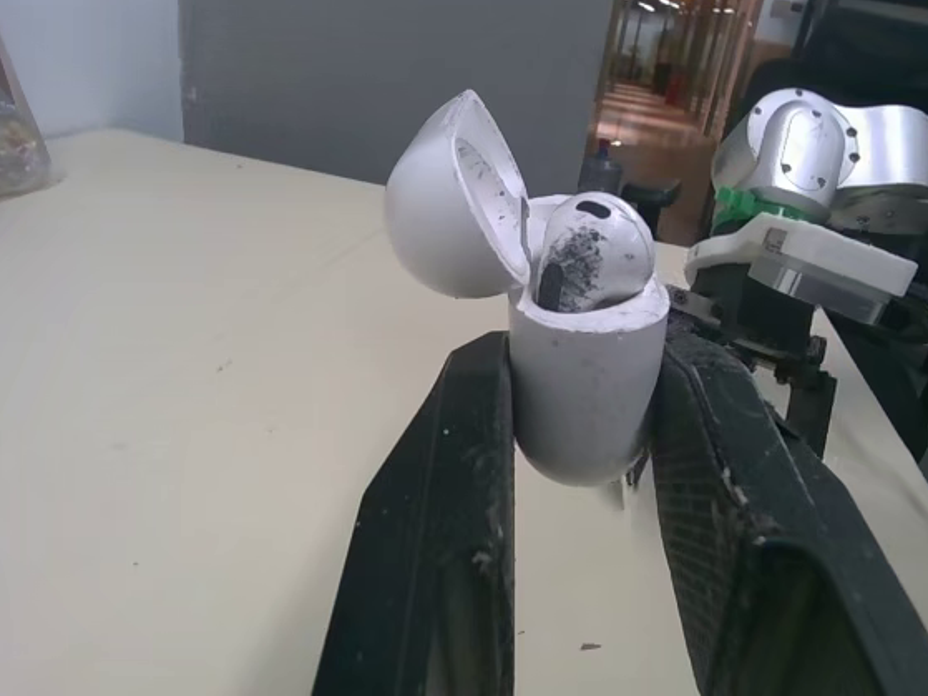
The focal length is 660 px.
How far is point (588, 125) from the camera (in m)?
0.737
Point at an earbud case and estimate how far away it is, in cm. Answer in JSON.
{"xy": [464, 223], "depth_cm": 7.4}
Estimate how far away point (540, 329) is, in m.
0.076
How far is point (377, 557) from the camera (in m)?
0.060
